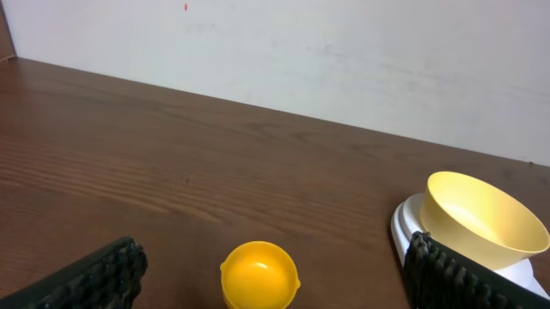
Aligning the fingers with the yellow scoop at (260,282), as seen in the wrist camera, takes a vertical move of 0.143 m down.
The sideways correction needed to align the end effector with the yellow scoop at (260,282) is 0.014 m to the left.
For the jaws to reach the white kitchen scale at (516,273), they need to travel 0.250 m to the right, 0.166 m down and 0.134 m forward.
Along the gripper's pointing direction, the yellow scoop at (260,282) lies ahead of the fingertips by 0.105 m.
